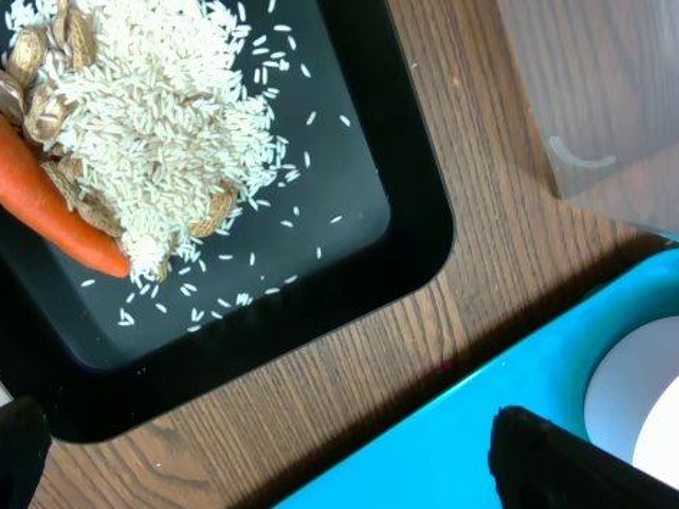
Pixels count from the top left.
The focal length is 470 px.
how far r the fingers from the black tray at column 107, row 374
0.15 metres in a straight line.
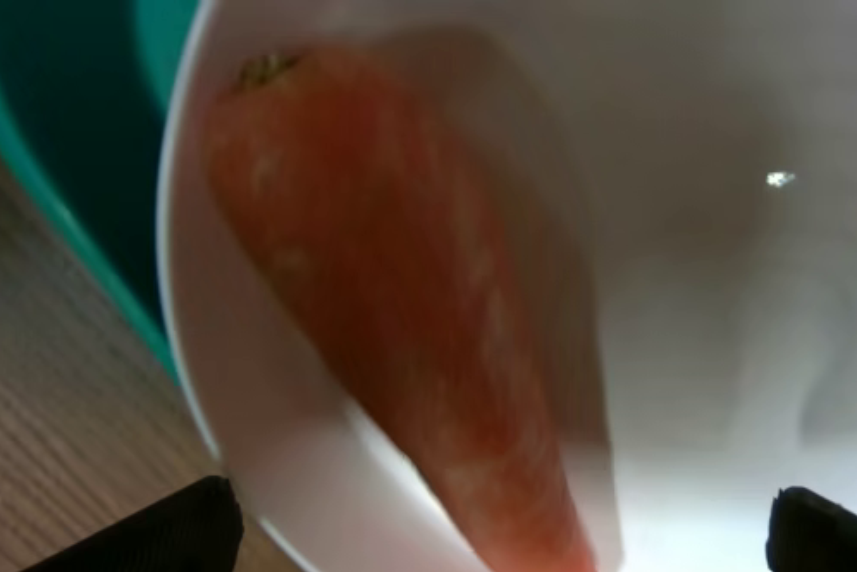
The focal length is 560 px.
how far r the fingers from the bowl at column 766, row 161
0.07 metres in a straight line.
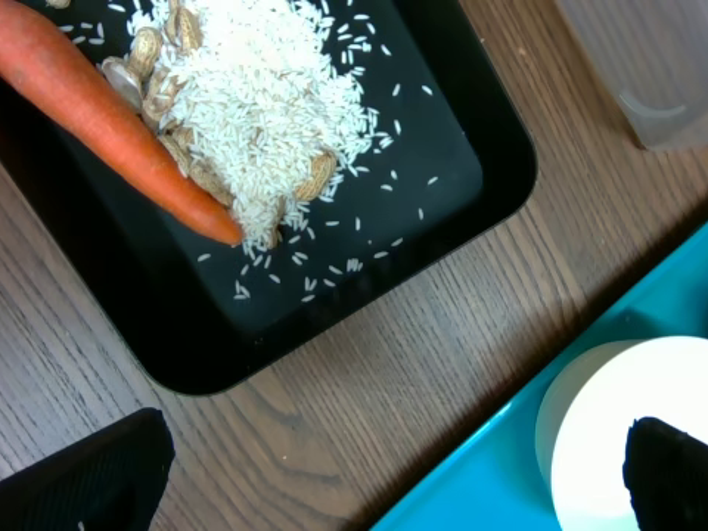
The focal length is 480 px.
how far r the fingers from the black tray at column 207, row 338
0.16 metres in a straight line.
